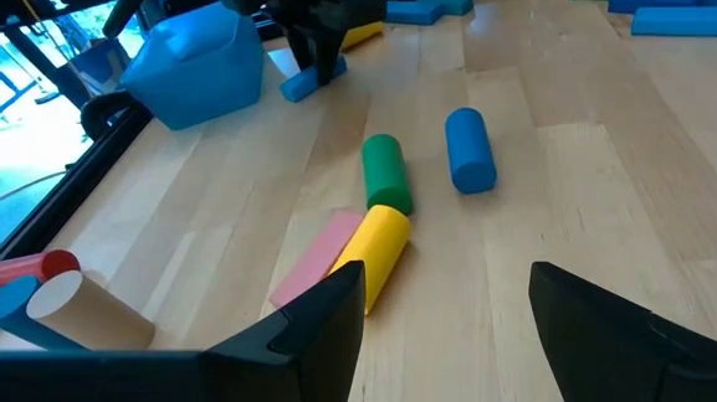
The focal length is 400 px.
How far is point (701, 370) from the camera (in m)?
0.05
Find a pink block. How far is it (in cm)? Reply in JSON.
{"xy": [311, 269], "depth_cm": 24.5}
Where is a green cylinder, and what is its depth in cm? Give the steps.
Pixel: (388, 190)
Edge pixels: (364, 178), (405, 173)
Span in the image = √((405 − 364)² + (178 − 173)²) = 41 px
Actual span ≈ 2.8 cm
Depth = focal length × actual span / span in the image = 400 × 2.8 / 41 = 27.3 cm
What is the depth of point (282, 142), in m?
0.38
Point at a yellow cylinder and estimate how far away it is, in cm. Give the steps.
Pixel: (377, 243)
Edge pixels: (348, 244), (392, 268)
Span in the image = √((392 − 348)² + (268 − 244)²) = 50 px
Actual span ≈ 2.9 cm
Depth = focal length × actual span / span in the image = 400 × 2.9 / 50 = 23.2 cm
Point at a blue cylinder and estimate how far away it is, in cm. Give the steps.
Pixel: (474, 171)
Edge pixels: (449, 154), (489, 146)
Span in the image = √((489 − 449)² + (154 − 146)²) = 41 px
Actual span ≈ 2.7 cm
Depth = focal length × actual span / span in the image = 400 × 2.7 / 41 = 26.3 cm
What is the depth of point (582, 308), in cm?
7.9
